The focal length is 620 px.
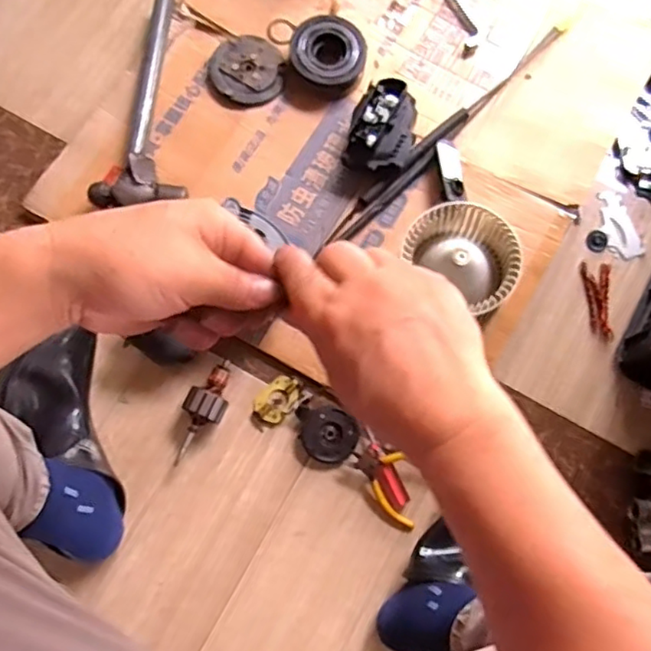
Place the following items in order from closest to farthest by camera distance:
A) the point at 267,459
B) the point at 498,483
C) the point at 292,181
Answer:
the point at 498,483 → the point at 267,459 → the point at 292,181

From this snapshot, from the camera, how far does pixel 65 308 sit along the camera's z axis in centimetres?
31.5

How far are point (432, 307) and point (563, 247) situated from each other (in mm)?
614

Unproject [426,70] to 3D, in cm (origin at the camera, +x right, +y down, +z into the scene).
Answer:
(14.7, -36.6, 90.7)

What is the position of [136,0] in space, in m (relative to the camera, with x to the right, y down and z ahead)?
(-0.275, -0.473, 0.944)

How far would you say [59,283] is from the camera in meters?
0.302

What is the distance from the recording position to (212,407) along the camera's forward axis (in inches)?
29.04

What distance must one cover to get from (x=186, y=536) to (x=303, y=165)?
508mm

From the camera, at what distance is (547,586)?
0.854 ft

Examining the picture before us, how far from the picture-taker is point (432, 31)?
925mm

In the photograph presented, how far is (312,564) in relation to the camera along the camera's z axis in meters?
0.725

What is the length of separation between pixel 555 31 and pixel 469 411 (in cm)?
83.5

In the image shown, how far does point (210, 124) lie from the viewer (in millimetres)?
867

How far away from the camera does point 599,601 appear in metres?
0.252

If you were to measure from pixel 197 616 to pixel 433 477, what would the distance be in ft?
1.775

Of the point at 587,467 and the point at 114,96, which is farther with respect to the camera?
the point at 114,96

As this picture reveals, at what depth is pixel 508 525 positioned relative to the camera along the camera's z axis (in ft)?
0.896

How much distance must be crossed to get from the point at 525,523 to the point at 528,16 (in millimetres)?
878

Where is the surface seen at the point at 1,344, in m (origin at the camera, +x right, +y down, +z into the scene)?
(-0.159, 0.010, 0.310)

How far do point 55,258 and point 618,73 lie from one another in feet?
2.842

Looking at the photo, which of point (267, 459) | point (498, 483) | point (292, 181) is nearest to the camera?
point (498, 483)

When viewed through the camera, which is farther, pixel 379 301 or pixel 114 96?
pixel 114 96
